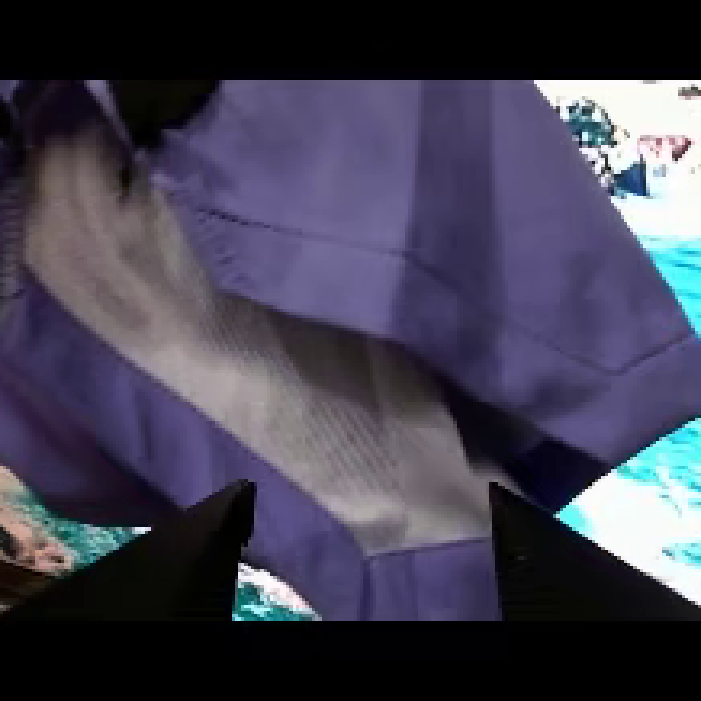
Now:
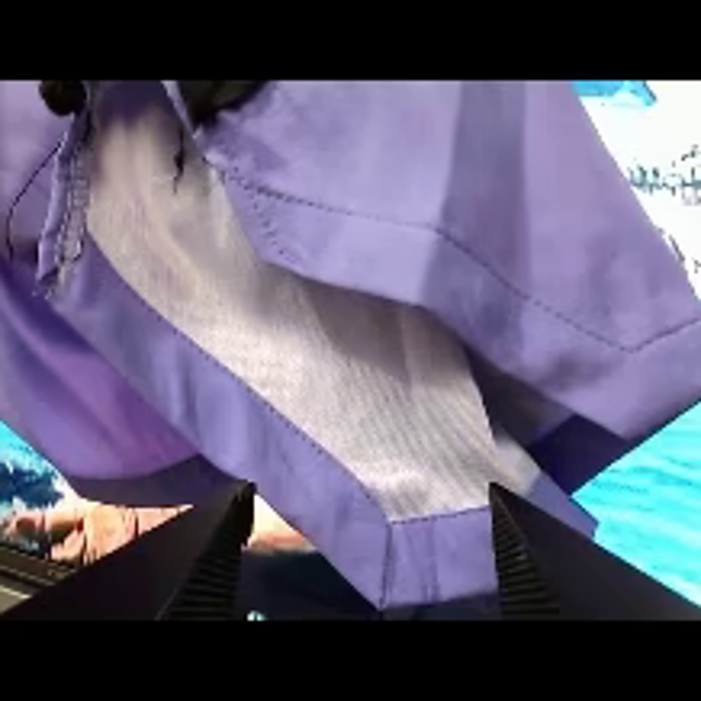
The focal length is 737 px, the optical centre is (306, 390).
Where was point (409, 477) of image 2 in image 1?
[385, 510]
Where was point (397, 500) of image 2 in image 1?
[372, 534]
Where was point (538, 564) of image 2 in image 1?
on the gripper
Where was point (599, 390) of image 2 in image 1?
[583, 412]
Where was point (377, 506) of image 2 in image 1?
[352, 541]
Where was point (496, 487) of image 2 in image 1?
on the gripper
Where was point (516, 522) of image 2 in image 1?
on the gripper
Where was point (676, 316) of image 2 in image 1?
[664, 333]
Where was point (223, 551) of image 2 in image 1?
on the gripper
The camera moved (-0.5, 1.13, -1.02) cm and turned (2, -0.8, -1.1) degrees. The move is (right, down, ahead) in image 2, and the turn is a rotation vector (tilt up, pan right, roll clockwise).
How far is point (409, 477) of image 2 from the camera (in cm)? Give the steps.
Match in image 1: (385, 510)
Lens distortion: small
Corrected for the turn = (385, 510) rotated by (-2, 0.8, 1.1) degrees = (393, 538)
Disparity in y = 538 - 477 = 61 px
Pixels from centre = 538 - 390 = 148 px
Depth = (focal length * move down - pixels from centre * move ahead) / disparity = (737 * 1.13 - 148 * (-1.02)) / 61 = (832.81 - (-150.96)) / 61 = 983.77 / 61 = 16.1 cm
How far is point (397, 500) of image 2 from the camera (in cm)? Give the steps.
Match in image 1: (372, 534)
Lens distortion: small
Corrected for the turn = (372, 534) rotated by (-2, 0.8, 1.1) degrees = (380, 562)
Disparity in y = 562 - 500 = 62 px
Pixels from centre = 562 - 390 = 172 px
Depth = (focal length * move down - pixels from centre * move ahead) / disparity = (737 * 1.13 - 172 * (-1.02)) / 62 = (832.81 - (-175.44)) / 62 = 1008.25 / 62 = 16.3 cm
